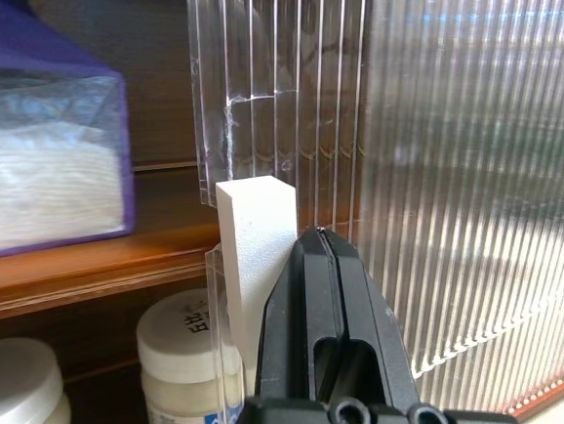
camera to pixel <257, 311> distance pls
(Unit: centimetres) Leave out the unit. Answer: 9.4
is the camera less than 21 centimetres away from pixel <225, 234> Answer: yes
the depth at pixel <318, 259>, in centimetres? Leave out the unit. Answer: 8.6
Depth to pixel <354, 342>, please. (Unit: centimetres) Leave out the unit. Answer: 6.7
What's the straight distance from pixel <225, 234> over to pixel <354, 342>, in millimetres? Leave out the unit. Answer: 42
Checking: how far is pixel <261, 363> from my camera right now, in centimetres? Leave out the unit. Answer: 6.7
